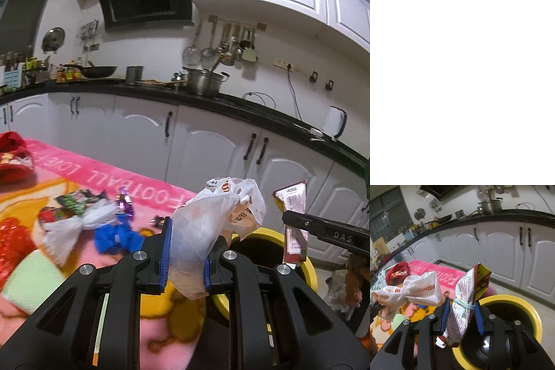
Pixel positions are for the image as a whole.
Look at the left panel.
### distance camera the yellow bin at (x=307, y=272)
30.0 cm

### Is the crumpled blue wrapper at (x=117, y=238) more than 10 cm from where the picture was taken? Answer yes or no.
Yes

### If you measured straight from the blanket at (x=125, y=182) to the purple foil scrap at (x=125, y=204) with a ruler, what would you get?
10.2 cm

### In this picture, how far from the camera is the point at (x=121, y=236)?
22.4 cm

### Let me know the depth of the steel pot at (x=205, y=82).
91.6 cm

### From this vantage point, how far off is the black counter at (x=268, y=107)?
99.4 cm

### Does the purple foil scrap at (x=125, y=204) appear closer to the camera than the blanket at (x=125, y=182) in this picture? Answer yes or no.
Yes

